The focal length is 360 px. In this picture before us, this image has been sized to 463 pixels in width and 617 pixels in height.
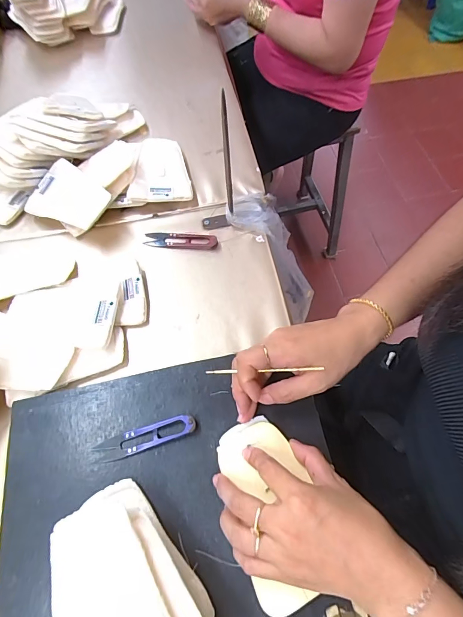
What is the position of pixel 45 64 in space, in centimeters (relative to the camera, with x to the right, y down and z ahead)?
(-34.9, -45.7, 68.1)

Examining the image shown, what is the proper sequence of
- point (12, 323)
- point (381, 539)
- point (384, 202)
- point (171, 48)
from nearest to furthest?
point (381, 539), point (12, 323), point (171, 48), point (384, 202)

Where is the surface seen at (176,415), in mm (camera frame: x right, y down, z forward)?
(-56, 107, 365)

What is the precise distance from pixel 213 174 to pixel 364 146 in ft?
4.297

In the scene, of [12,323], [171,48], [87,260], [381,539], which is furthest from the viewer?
[171,48]

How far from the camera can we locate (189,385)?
378mm

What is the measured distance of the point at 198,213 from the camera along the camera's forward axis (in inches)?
20.40

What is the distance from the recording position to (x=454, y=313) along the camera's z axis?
0.219 metres

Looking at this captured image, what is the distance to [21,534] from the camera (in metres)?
0.321

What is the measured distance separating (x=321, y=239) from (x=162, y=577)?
1.254 m

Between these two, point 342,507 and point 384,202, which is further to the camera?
point 384,202

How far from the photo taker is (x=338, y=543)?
0.818 feet

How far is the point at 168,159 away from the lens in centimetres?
54.1

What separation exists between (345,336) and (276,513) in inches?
6.15

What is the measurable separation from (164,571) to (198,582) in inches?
1.75

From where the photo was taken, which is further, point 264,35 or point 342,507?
point 264,35

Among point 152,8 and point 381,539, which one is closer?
point 381,539

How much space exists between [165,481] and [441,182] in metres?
1.643

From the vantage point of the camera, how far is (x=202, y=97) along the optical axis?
666 mm

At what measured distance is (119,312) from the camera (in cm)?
43.9

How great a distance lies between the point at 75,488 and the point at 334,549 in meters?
0.233

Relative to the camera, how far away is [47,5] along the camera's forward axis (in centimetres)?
67.6

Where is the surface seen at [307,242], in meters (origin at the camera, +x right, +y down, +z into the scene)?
(0.284, -0.248, 1.361)
